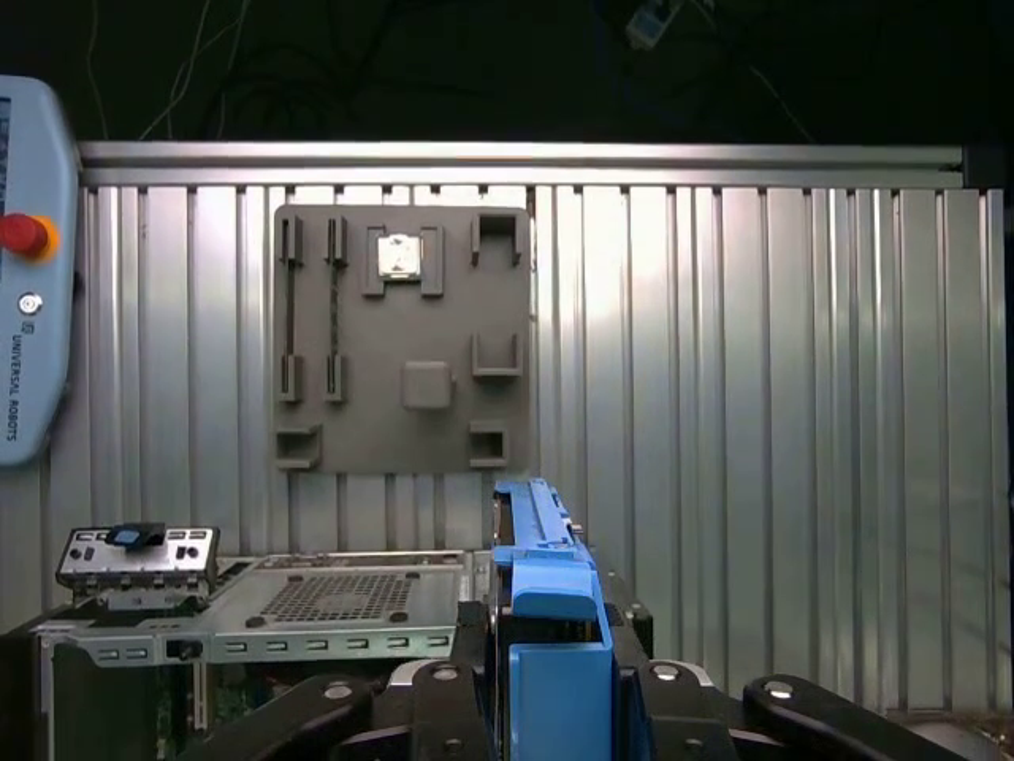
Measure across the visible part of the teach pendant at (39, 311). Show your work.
Real size ~ 28.3 cm
Edge pixels: (39, 81), (39, 452)
Size in pixels = 452 - 81 = 371 px
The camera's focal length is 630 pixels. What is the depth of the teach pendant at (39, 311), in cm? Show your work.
Depth = focal length * real size / size in pixels = 630 * 28.3 / 371 = 48.1 cm
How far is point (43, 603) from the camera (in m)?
0.501
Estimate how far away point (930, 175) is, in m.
0.544
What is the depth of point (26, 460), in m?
0.473
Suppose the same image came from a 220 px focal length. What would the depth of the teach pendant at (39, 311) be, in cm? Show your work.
Depth = focal length * real size / size in pixels = 220 * 28.3 / 371 = 16.8 cm
